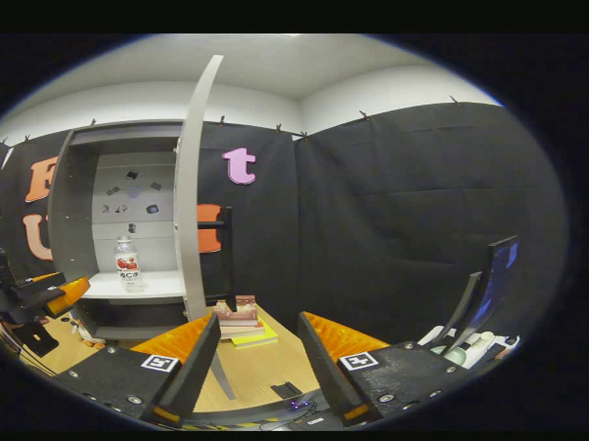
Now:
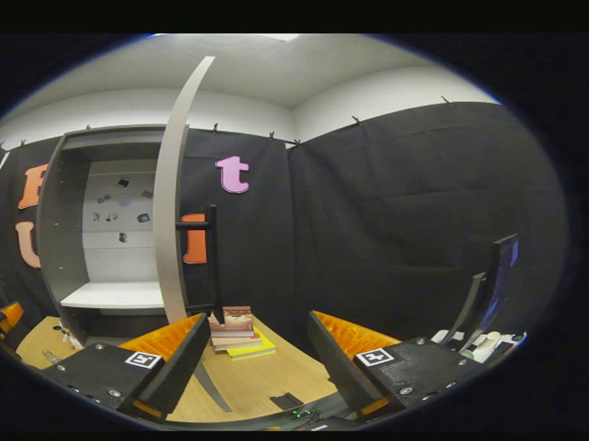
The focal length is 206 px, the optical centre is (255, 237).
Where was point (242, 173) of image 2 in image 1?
[248, 164]
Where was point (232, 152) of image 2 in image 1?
[239, 144]
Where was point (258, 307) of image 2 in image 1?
[263, 296]
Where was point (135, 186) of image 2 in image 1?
[144, 178]
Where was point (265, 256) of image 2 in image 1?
[271, 247]
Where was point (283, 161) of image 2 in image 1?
[289, 153]
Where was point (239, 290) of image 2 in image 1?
[245, 279]
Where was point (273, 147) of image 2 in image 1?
[280, 139]
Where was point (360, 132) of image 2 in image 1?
[367, 127]
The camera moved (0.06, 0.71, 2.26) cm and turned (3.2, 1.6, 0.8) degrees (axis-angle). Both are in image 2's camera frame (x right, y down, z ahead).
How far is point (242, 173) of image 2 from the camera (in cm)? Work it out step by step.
Match in image 1: (248, 164)
Lens distortion: too large to triangulate
Depth by eye ≈ 114.0 cm
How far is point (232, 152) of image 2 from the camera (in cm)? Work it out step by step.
Match in image 1: (239, 144)
Lens distortion: too large to triangulate
Depth by eye ≈ 112.8 cm
